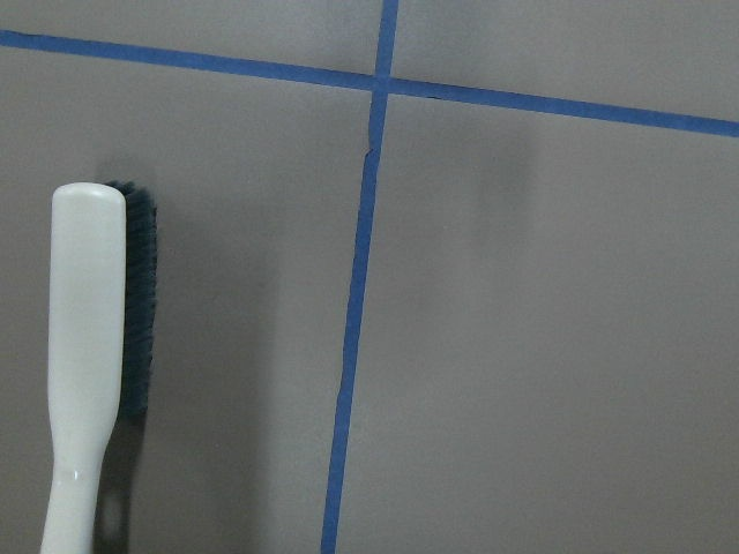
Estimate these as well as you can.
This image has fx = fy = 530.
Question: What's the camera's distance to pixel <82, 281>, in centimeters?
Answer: 30.0

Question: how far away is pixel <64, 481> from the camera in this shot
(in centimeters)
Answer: 29.8

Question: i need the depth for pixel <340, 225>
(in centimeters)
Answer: 35.2

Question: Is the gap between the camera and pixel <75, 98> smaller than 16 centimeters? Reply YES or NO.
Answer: NO.

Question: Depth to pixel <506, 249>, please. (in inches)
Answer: 14.0

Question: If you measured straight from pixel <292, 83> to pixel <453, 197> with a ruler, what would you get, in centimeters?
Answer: 12.8

